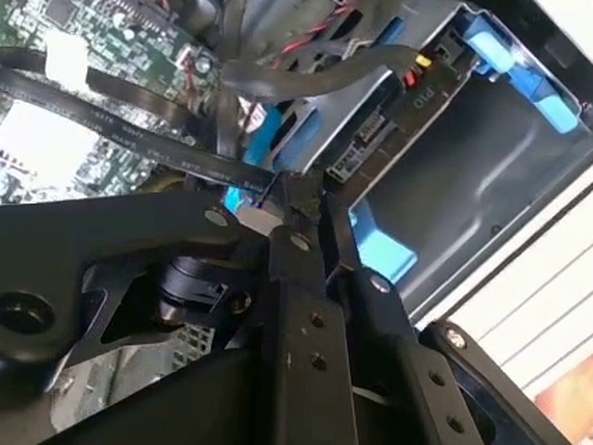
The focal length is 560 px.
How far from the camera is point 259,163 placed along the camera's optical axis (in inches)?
9.18

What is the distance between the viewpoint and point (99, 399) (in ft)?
0.809

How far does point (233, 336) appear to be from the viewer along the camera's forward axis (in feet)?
0.356

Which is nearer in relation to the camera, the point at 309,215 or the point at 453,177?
the point at 309,215

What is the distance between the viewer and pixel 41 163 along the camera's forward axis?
12.29 inches

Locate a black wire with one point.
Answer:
(94, 111)

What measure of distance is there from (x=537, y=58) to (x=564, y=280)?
0.990 feet

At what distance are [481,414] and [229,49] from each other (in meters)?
0.157

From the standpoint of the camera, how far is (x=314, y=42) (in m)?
0.234

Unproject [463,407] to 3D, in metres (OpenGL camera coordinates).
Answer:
(0.026, -0.029, -0.087)

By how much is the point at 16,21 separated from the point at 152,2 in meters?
0.070

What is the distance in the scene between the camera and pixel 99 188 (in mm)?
327

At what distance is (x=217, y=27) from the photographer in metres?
0.291

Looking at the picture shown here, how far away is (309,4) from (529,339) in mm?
324

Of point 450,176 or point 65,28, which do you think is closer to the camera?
point 450,176

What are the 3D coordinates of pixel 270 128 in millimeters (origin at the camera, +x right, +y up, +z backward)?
(-11, 41, -242)

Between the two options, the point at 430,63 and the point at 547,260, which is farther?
the point at 547,260

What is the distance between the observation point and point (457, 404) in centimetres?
8.7
